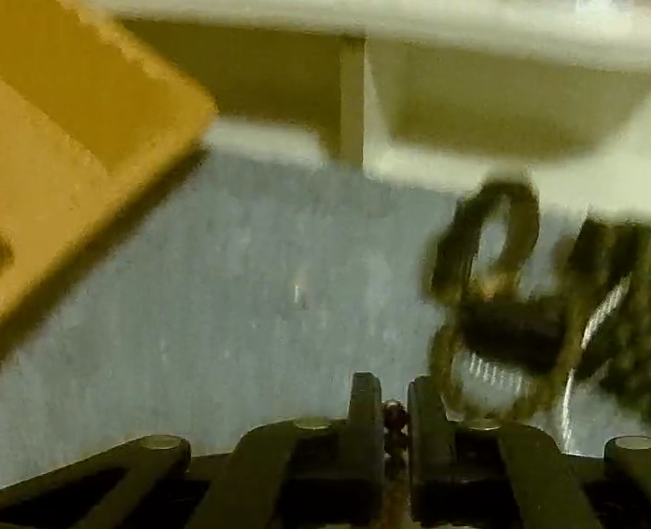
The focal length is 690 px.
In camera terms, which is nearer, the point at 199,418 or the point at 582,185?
the point at 199,418

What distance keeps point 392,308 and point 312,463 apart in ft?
0.637

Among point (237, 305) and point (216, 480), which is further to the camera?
point (237, 305)

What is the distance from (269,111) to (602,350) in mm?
281

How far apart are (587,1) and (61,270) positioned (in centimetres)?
27.0

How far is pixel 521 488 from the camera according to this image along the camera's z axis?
0.250 feet

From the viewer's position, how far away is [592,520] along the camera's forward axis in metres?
0.068

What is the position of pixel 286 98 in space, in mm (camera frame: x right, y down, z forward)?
(-26, -107, 444)

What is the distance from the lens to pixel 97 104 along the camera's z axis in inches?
13.99

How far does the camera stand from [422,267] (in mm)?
303

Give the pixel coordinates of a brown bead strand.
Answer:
(390, 505)

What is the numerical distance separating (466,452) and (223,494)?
0.120 ft

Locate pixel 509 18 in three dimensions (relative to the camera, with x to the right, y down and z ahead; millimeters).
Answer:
(81, -110, 289)

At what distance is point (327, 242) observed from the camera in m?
0.320

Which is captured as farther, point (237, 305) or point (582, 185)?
point (582, 185)

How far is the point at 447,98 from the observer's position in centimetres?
41.4

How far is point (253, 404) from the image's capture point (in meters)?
0.245

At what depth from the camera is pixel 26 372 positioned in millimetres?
257
